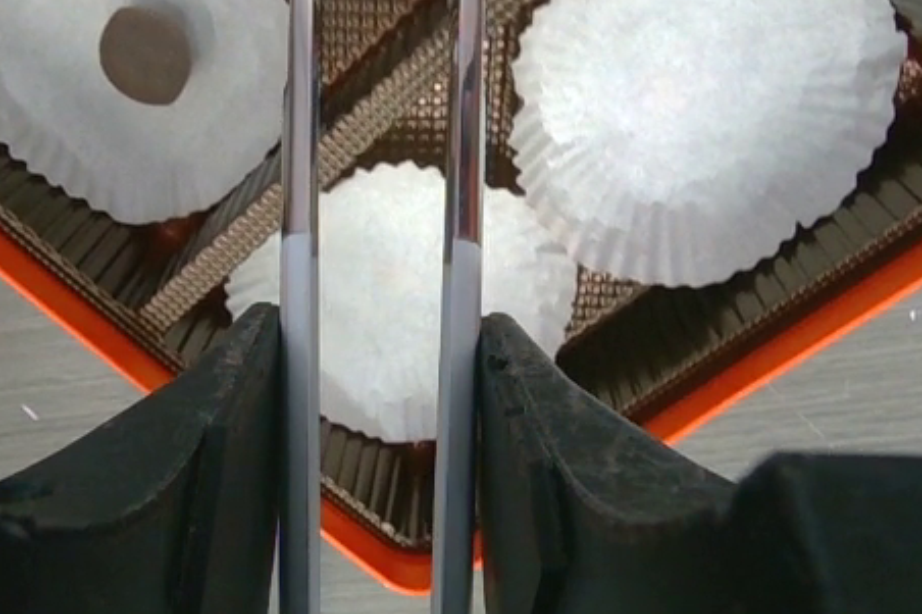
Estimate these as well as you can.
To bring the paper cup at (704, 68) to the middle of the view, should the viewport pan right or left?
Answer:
right
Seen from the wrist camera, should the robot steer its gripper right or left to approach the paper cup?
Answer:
right
